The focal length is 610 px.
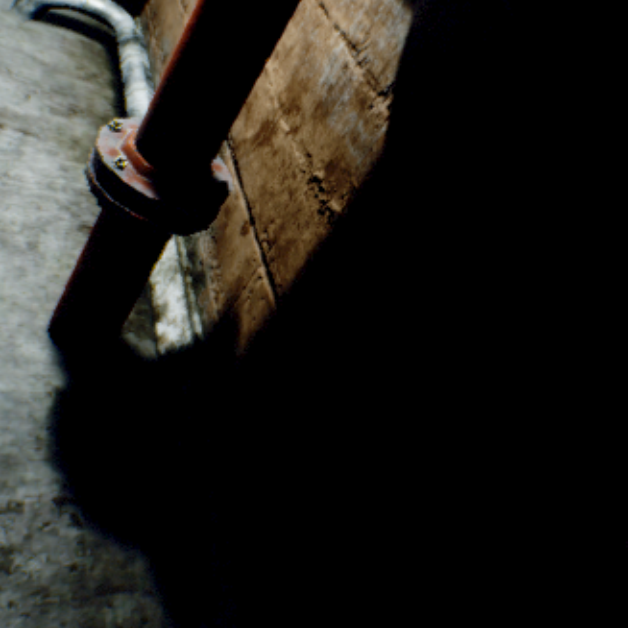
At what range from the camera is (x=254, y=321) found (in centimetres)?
192

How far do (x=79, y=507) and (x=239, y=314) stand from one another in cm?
67

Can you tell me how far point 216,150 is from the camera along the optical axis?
166cm

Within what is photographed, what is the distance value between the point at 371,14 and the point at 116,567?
1.62 metres

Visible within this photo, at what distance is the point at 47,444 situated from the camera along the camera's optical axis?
6.26 ft

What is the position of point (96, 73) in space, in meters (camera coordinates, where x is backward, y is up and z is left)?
(-3.28, 1.34, 1.19)

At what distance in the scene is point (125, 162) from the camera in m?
1.61

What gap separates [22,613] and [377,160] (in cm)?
135

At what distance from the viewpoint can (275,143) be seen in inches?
76.5

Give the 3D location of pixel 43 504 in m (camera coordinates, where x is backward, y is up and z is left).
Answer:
(-1.81, -0.47, 0.71)

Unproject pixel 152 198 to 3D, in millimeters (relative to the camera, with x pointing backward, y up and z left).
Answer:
(-1600, 313, 417)

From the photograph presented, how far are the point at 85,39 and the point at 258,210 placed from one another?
226cm

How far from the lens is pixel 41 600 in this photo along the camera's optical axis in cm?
168

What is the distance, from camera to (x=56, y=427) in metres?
1.95

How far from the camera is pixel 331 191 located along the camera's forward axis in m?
1.64

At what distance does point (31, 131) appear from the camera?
2.72 m

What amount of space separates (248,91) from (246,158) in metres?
0.57
